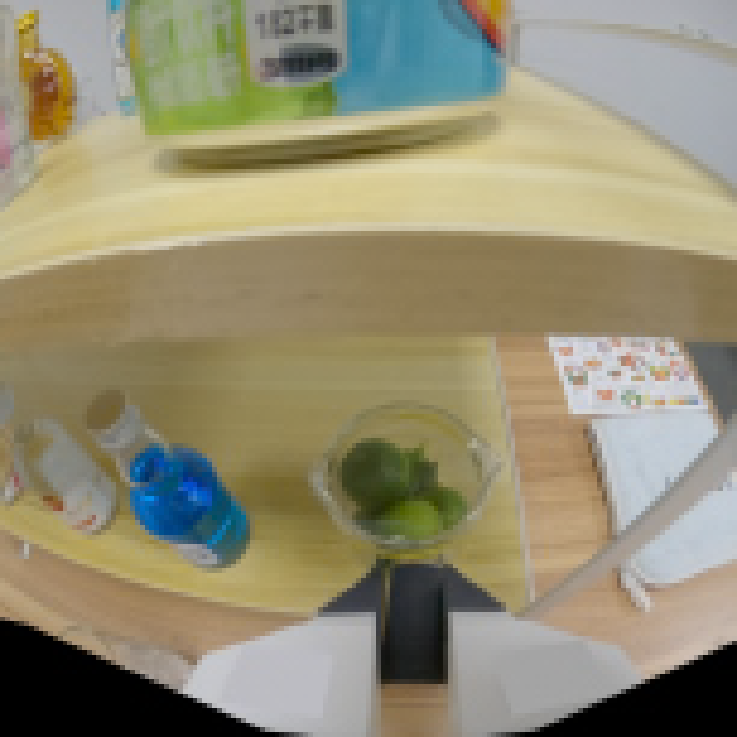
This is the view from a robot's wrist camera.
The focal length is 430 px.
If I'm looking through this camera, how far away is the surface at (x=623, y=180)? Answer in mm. 37mm.
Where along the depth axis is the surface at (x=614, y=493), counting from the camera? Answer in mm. 321mm.
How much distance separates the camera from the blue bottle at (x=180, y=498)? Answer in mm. 138mm.
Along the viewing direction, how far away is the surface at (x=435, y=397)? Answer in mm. 237mm.
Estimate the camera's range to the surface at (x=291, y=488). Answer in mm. 201mm.
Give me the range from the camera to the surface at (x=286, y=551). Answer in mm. 178mm.
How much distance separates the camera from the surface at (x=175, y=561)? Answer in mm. 174mm.
